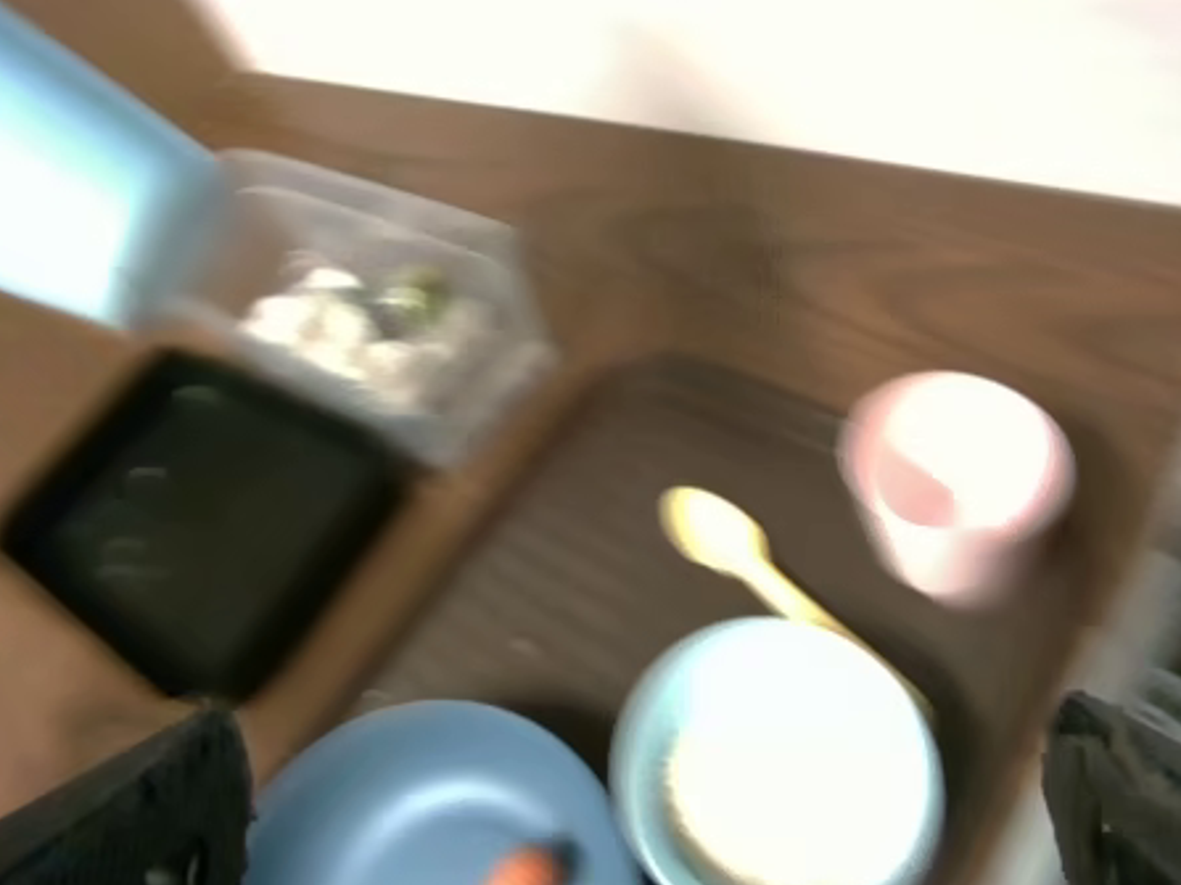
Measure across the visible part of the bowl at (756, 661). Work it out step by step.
Actual span ~ 12.7 cm
Opposite edges: (611, 780), (941, 780)
Span in the image = 941 - 611 = 330 px
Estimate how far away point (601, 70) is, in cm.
65.7
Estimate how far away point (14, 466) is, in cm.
68.4
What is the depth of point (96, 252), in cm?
22.2
